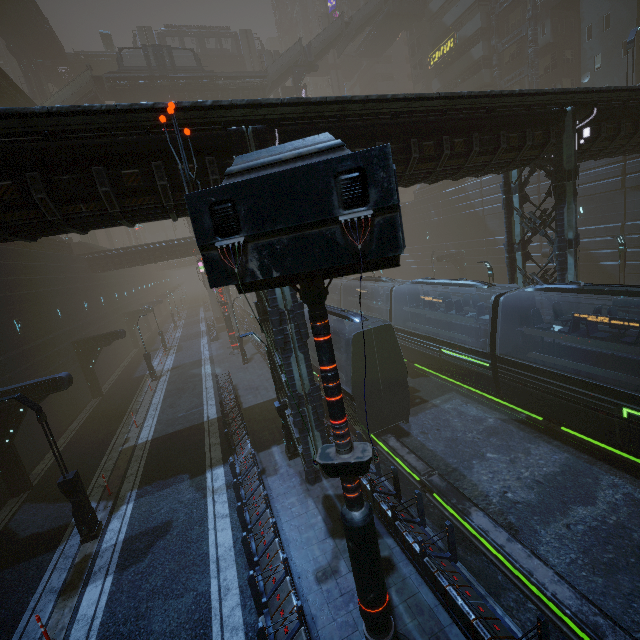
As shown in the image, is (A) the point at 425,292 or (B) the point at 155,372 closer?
(A) the point at 425,292

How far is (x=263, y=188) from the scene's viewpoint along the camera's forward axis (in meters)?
3.91

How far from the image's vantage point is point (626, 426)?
408 inches

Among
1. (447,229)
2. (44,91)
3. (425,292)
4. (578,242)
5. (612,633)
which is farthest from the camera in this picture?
(44,91)

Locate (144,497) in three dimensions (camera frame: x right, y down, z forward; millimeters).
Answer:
(-7053, 7133, 12859)

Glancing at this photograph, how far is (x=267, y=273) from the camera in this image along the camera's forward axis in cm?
420

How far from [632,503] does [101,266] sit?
41759 millimetres

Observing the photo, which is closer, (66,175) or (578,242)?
(66,175)

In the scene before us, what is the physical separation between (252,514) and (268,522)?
3.49ft

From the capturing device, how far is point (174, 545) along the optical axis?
33.8ft

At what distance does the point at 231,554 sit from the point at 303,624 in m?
3.89

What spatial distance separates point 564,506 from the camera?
404 inches

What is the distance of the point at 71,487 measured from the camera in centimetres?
1071

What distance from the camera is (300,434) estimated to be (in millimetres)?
11328

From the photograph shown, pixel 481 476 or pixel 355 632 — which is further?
pixel 481 476

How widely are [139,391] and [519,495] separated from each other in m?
25.7

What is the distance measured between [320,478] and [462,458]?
6005mm

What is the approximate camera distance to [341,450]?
5.08m

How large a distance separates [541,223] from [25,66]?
215 feet

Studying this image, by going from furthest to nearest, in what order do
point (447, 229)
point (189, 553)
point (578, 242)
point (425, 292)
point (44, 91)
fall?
point (44, 91), point (447, 229), point (425, 292), point (578, 242), point (189, 553)

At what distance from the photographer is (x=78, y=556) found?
10570 mm

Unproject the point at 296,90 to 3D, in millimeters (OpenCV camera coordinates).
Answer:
(-3038, -29674, 41375)

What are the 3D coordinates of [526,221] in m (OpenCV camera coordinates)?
(10.18, -4.86, 15.77)
